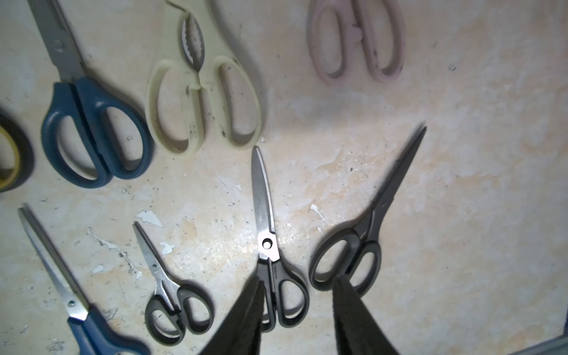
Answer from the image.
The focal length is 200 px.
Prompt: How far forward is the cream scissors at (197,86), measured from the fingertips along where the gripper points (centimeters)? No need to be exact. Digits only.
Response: 10

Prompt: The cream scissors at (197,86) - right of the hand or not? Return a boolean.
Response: false

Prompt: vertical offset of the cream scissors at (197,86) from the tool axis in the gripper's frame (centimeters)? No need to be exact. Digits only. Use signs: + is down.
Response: -8

